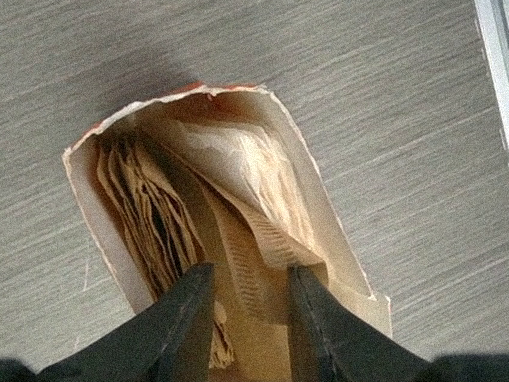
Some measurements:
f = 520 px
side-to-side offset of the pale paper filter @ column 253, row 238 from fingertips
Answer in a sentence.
The arm's lateral step to align the jaws with the pale paper filter @ column 253, row 238 is 0.2 cm to the right.
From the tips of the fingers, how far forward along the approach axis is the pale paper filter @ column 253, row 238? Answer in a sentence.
The approach-axis offset between the TCP and the pale paper filter @ column 253, row 238 is 1.4 cm.
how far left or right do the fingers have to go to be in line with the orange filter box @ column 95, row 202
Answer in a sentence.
The lateral offset of the orange filter box @ column 95, row 202 from the gripper fingertips is 4.4 cm to the left.
